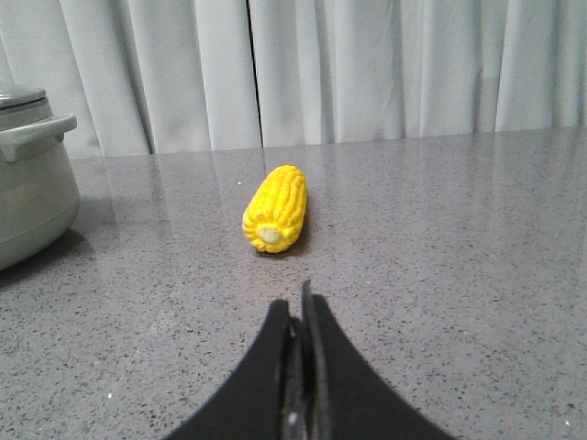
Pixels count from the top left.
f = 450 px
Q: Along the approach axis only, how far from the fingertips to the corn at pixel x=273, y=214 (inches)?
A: 9.8 in.
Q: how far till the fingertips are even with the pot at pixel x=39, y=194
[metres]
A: 0.272 m.
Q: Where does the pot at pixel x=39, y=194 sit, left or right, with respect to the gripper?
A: Left.
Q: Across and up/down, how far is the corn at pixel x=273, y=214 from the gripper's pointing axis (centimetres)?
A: Left 1.9 cm / down 6.4 cm.
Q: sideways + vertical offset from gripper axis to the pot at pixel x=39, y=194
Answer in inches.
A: Left 8.7 in / down 2.2 in.
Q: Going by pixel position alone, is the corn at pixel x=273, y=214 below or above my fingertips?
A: Above.
